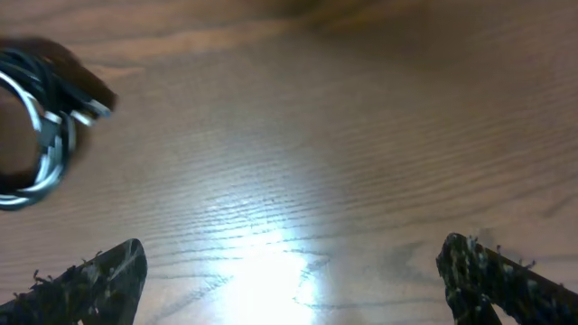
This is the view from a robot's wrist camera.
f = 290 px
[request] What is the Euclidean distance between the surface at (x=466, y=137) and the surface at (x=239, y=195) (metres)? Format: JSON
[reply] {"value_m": 0.185}
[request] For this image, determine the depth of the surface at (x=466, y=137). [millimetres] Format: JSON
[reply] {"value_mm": 227}
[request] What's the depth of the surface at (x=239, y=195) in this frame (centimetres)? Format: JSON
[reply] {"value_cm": 23.9}
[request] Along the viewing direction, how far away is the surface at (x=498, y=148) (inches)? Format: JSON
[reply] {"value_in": 9.0}
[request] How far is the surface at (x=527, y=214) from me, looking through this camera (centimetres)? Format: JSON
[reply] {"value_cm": 23.8}
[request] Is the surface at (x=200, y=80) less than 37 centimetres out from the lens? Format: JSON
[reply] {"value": true}
